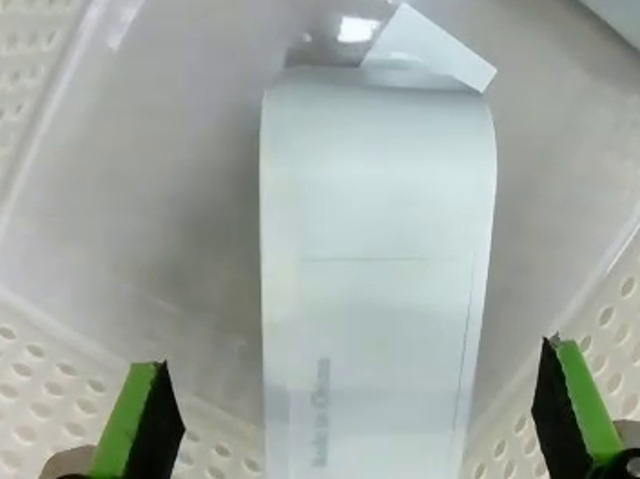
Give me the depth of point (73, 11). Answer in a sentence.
The distance between the lens and point (73, 11) is 17.4 centimetres.
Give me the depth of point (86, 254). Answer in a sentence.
The distance between the lens and point (86, 254) is 21.1 centimetres.
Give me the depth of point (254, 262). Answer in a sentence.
The distance between the lens and point (254, 262) is 21.2 centimetres.
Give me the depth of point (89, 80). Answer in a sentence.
The distance between the lens and point (89, 80) is 19.2 centimetres.
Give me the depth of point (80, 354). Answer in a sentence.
The distance between the lens and point (80, 354) is 21.7 centimetres.
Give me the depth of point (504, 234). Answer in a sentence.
The distance between the lens and point (504, 234) is 20.8 centimetres.
